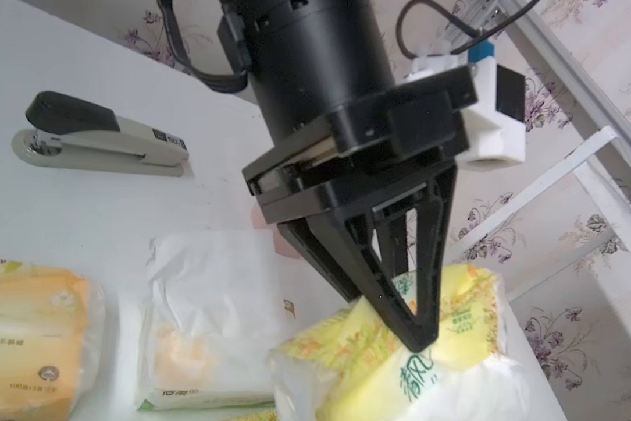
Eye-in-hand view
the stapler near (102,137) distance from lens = 37.9 centimetres
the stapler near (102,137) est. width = 6.0 centimetres
